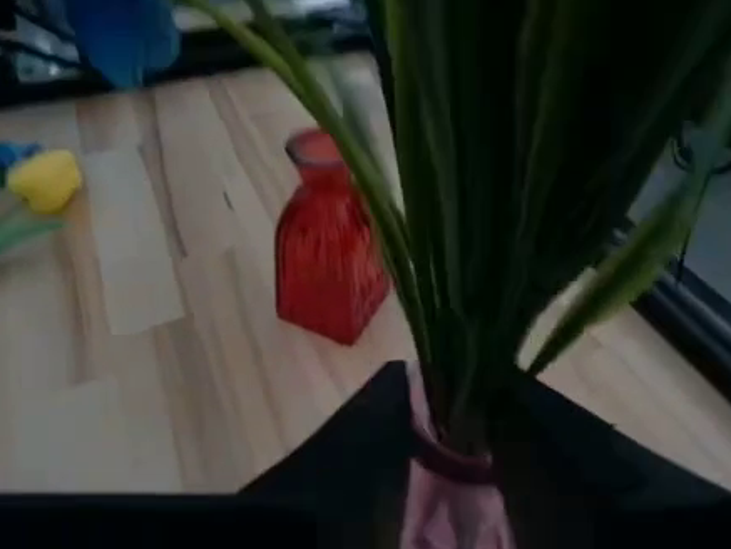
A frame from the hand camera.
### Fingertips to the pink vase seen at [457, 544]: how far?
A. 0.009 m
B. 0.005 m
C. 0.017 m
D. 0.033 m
D.

